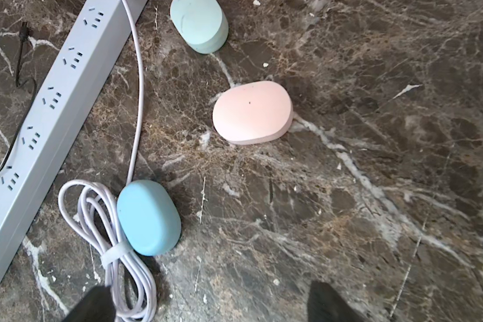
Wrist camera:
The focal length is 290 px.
### Compute the real length of the pink earbud case at 253,115. Give it in millimetres. Answer in a sentence.
Physically, the pink earbud case at 253,115 is about 59 mm in length.

### Check whether the pink earbud case at 253,115 measures more than 20 mm from side to side.
yes

### Looking at this photo, what's the depth of the mint earbud case at 198,18? Give it in millimetres. Answer in a sentence.
Looking through the camera, the mint earbud case at 198,18 is about 250 mm away.

### distance camera the blue earbud case at 150,218
Give it in millimetres. Answer in a sentence.
The blue earbud case at 150,218 has a depth from the camera of 227 mm.

### camera to the pink earbud case at 253,115 distance pls
Give it in millimetres. Answer in a sentence.
Along the camera's viewing axis, the pink earbud case at 253,115 is 214 mm out.

### What is the true 3D distance from the grey power strip at 44,108 to the pink earbud case at 253,115? Give it in millimetres. Answer in a sentence.
The grey power strip and the pink earbud case at 253,115 sit about 210 mm from each other.

